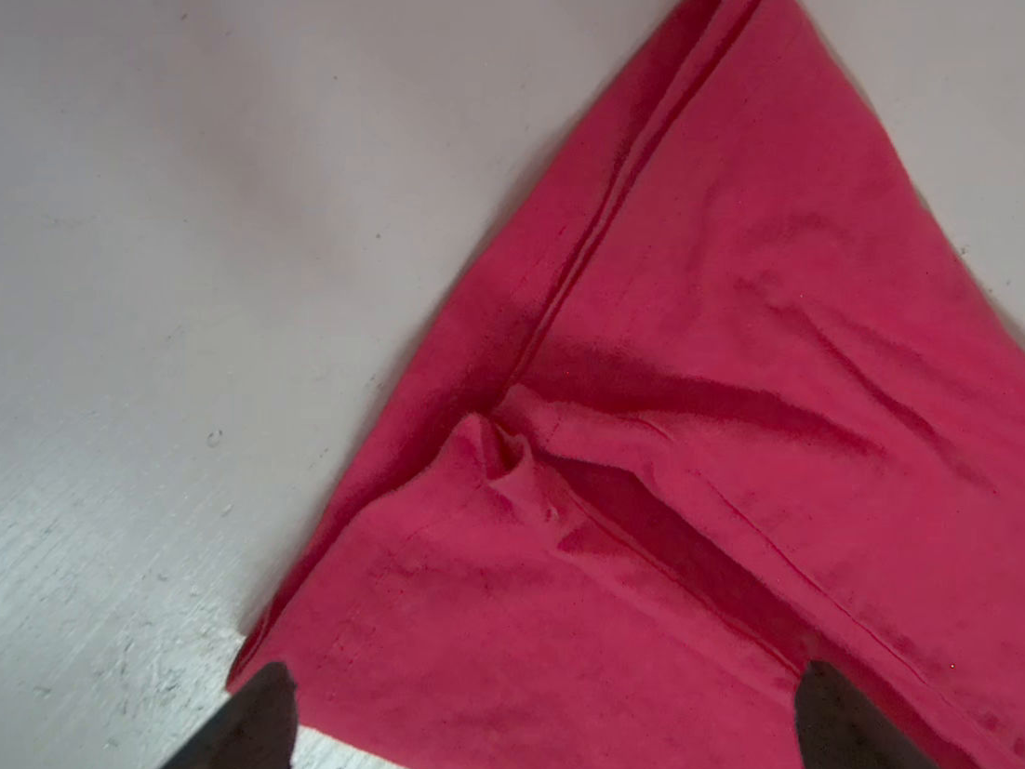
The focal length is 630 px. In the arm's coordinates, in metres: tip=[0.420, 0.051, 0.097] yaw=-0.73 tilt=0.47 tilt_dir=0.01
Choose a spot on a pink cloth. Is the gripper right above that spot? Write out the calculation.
Pink cloth: pixel (758, 399)
Going straight down, the gripper lands at: (435, 507)
Error right in the image ≈ 0.103 m
Error up in the image ≈ 0.018 m
Image right, in the arm's axes = (cos(yaw), sin(yaw)) = (cos(-0.73), sin(-0.73)) = (0.745, -0.667)
Image up, in the arm's axes = (-sin(yaw), cos(yaw)) = (0.667, 0.745)
Move = error right * image right + error up * image up = 0.103 * (0.745, -0.667) + 0.018 * (0.667, 0.745) = (0.089, -0.055) m
New position = tip + move = (0.420, 0.051) + (0.089, -0.055) = (0.509, -0.004) m
Length of the move = sqrt(0.089^2 + (-0.055)^2) = 0.105 m
Lined up (within 0.02 m)? 0.105 >= 0.02, so no
